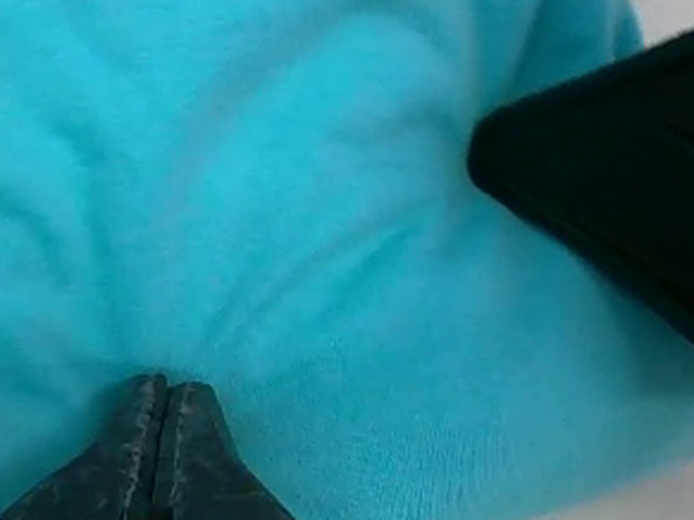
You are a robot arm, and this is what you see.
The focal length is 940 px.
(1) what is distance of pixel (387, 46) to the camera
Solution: 16.5 cm.
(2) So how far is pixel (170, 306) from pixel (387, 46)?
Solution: 6.0 cm.
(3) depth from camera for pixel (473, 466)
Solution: 15.9 cm.
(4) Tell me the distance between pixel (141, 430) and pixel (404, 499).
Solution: 5.5 cm.
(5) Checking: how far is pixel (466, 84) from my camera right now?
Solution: 17.6 cm.
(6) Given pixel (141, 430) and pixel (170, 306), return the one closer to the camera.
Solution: Pixel (141, 430).
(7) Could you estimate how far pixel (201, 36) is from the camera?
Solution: 14.7 cm.
